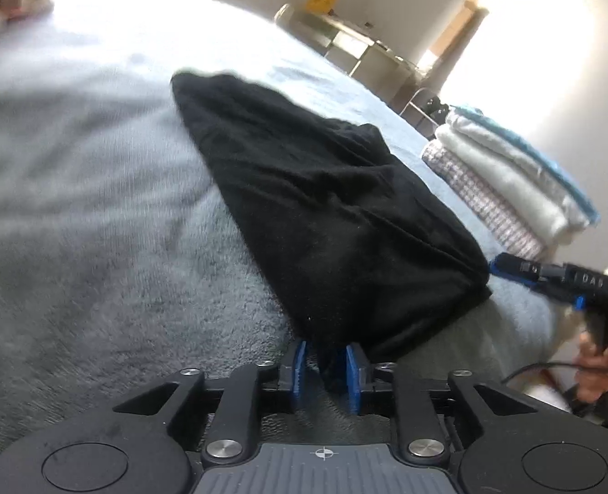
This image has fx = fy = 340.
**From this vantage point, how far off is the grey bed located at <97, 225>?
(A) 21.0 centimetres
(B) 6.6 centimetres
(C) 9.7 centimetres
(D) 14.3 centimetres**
(D)

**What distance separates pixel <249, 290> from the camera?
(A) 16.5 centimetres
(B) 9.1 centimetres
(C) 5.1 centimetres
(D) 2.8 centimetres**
(A)

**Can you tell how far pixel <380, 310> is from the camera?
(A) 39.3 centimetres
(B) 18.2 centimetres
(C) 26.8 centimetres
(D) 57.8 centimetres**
(B)

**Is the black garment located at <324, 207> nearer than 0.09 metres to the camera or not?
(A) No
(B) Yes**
(A)

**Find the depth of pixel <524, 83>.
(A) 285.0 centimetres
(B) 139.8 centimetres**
(B)

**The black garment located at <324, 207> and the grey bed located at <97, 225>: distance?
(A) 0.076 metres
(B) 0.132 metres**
(B)

